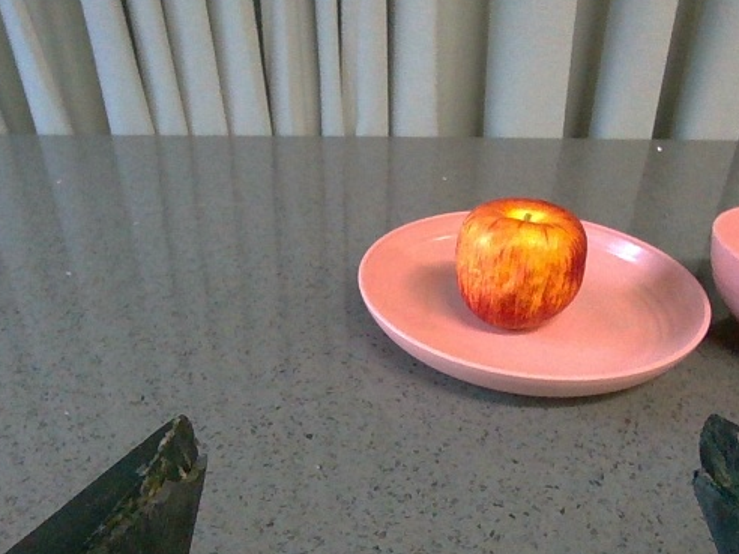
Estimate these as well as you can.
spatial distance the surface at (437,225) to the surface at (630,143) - 0.413 meters.
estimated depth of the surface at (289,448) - 0.254 meters.
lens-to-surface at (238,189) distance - 0.553 meters.
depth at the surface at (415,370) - 0.302 meters.
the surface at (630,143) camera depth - 0.707 meters.
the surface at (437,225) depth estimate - 0.413 meters.
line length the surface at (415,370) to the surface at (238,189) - 0.315 meters.
